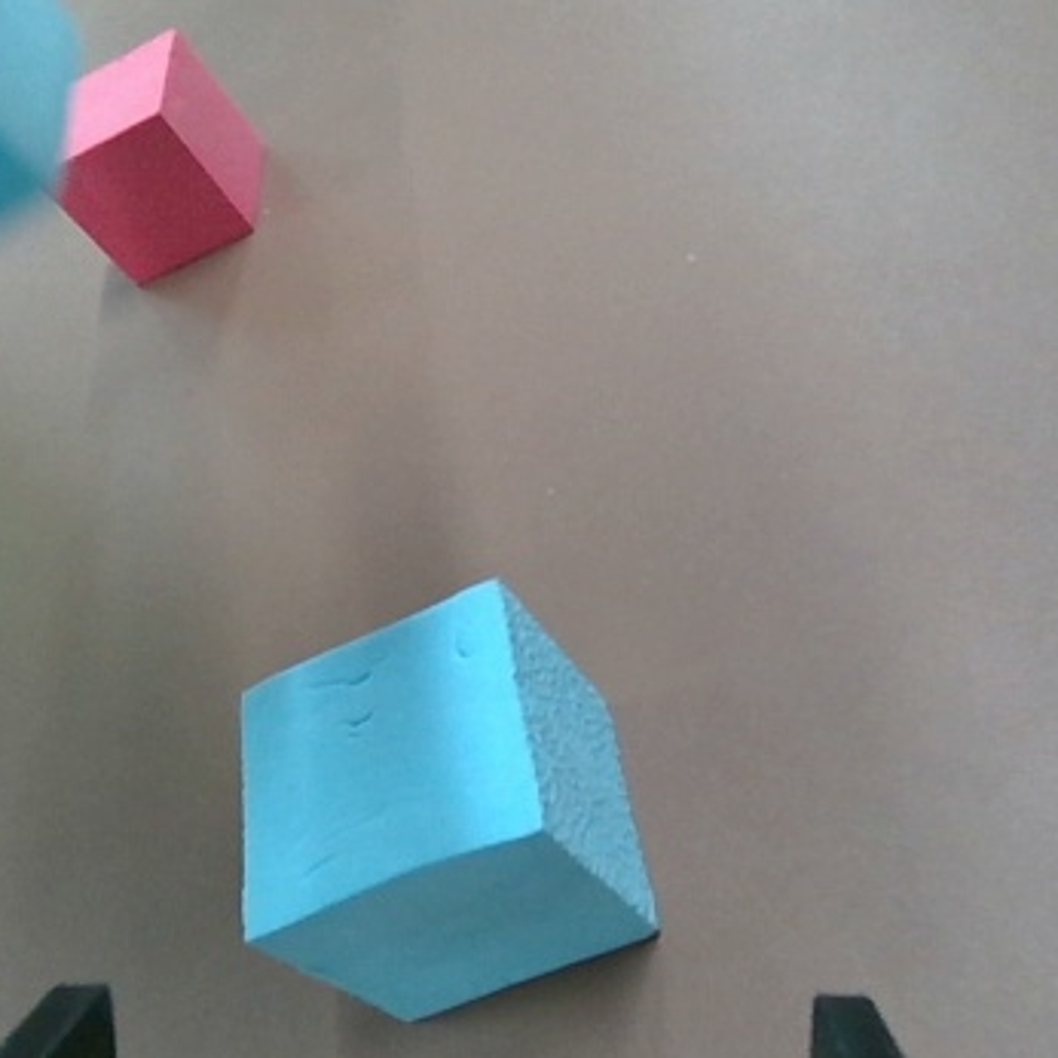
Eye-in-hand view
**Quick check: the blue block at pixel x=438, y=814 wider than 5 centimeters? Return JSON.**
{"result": true}

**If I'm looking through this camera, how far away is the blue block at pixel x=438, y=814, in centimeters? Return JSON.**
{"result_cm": 21.4}

